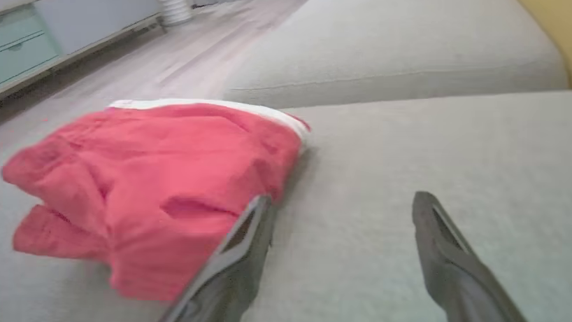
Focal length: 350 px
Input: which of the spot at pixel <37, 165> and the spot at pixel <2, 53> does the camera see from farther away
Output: spot at pixel <2, 53>
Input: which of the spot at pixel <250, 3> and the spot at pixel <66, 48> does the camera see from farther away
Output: spot at pixel <250, 3>
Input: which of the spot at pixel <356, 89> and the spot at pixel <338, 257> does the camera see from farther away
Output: spot at pixel <356, 89>
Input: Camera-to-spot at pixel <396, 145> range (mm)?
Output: 253
